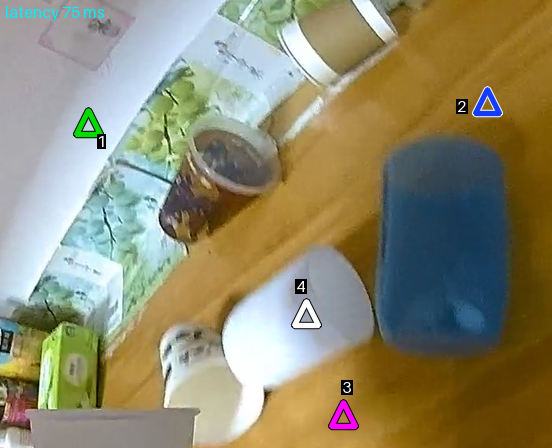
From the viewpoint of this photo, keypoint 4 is 26.1 centimeters away.
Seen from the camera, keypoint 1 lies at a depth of 49.4 centimeters.
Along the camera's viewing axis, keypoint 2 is 29.1 centimeters out.
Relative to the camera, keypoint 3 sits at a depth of 27.4 centimeters.
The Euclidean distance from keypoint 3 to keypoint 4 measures 7.0 centimeters.
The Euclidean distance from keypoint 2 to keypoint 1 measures 38.8 centimeters.
